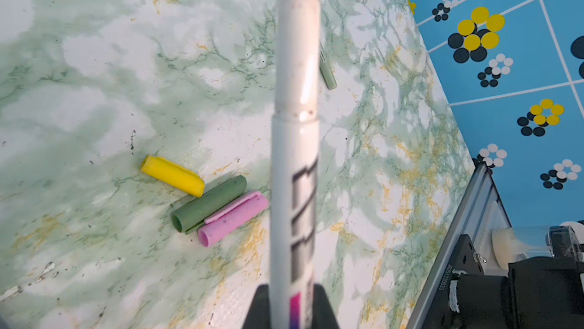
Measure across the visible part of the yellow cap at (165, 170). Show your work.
Actual size ≈ 4.1 cm
Edges: (144, 161), (204, 189)
Size in the image = √((204 − 144)² + (189 − 161)²) = 66 px
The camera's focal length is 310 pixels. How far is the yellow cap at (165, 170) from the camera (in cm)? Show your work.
Distance = focal length × actual size / size in the image = 310 × 4.1 / 66 = 19.3 cm
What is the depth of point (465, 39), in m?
0.602
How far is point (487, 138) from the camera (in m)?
0.625
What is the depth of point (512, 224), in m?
0.642
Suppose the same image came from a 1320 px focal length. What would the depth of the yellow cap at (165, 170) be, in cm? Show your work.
Distance = focal length × actual size / size in the image = 1320 × 4.1 / 66 = 82.0 cm
